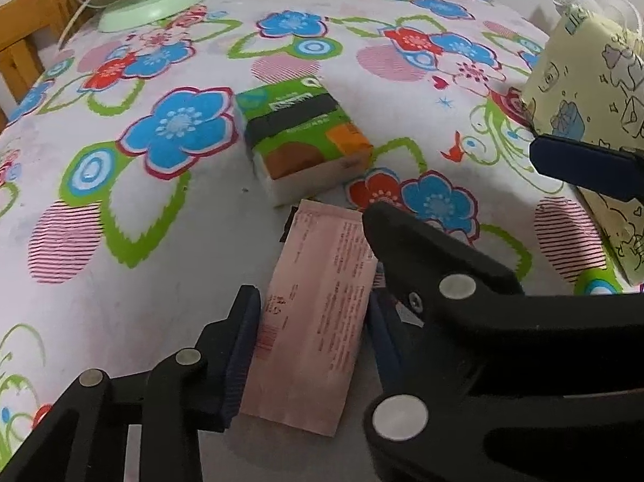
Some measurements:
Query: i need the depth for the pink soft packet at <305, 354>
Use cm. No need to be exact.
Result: 11 centimeters
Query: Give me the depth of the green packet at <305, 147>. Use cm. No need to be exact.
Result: 15 centimeters
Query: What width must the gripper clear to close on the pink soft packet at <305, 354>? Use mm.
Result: 36 millimeters
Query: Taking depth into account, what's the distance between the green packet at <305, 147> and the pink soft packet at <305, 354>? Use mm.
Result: 91 millimeters
